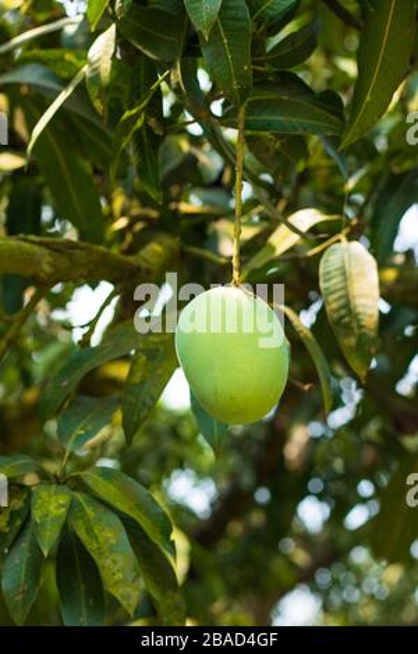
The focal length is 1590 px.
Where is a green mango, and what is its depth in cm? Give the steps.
Pixel: (233, 354)
Edges: (213, 288), (252, 420)
Size in the image = √((252 - 213)² + (420 - 288)²) = 138 px
Physical size ≈ 9.8 cm
Depth = focal length · physical size / size in the image = 1590 · 9.8 / 138 = 112.9 cm
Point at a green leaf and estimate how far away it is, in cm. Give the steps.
Pixel: (351, 301)
Edges: (343, 242), (362, 380)
Size in the image = √((362 - 343)² + (380 - 242)²) = 139 px
Physical size ≈ 11.9 cm
Depth = focal length · physical size / size in the image = 1590 · 11.9 / 139 = 136.1 cm
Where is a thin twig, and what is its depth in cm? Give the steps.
Pixel: (238, 196)
Edges: (236, 285), (243, 105)
Size in the image = √((243 - 236)² + (285 - 105)²) = 180 px
Physical size ≈ 13.2 cm
Depth = focal length · physical size / size in the image = 1590 · 13.2 / 180 = 116.6 cm
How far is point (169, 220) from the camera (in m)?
1.80
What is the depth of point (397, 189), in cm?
171.0
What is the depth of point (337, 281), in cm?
137.8
